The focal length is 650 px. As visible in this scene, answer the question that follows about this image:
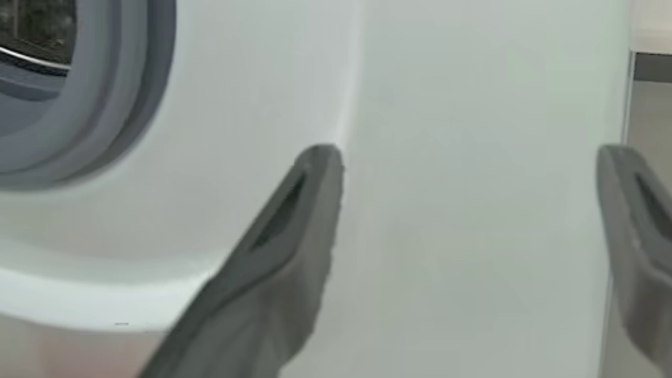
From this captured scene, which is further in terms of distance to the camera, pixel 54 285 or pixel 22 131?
pixel 54 285

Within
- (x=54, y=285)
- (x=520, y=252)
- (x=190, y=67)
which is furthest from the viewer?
(x=54, y=285)

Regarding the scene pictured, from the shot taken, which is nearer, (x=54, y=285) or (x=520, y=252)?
(x=520, y=252)

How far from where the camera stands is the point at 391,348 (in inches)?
10.78

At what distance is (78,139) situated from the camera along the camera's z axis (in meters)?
0.282

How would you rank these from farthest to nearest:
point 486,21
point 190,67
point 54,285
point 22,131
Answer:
point 54,285, point 22,131, point 190,67, point 486,21

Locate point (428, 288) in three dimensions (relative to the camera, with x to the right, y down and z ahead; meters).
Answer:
(0.033, 0.035, 0.234)

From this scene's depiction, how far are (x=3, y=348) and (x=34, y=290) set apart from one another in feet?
0.275

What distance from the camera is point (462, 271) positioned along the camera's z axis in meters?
0.220

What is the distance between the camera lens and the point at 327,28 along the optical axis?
18.7cm

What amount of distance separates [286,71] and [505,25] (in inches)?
3.36

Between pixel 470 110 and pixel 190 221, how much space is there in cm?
16.9

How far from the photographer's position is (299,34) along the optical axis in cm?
19.7

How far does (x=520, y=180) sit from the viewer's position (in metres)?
0.180

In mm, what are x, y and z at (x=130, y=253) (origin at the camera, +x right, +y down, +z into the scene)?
(-98, 31, 343)

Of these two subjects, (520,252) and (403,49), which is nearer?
(403,49)

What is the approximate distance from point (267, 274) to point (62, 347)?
14.17 inches

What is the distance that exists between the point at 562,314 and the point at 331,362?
0.122 m

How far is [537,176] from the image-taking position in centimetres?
17.6

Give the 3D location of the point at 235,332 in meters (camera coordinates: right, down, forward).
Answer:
(-0.011, 0.017, 0.081)

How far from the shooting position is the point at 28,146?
303mm

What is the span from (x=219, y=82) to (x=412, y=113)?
82 millimetres

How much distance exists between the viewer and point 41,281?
1.286 ft
